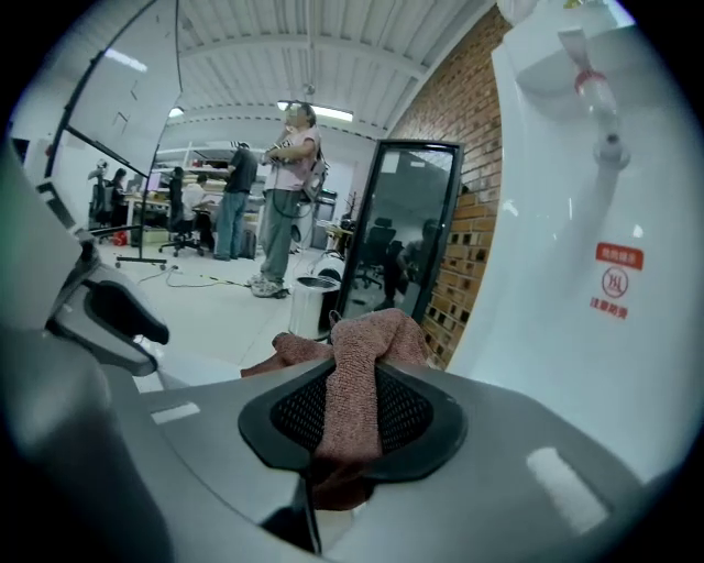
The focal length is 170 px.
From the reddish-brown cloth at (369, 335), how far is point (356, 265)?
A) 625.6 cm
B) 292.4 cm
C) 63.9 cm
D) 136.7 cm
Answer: C)
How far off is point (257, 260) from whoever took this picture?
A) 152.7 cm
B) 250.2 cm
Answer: B)
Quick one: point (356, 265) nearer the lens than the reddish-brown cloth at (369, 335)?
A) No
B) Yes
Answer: A)
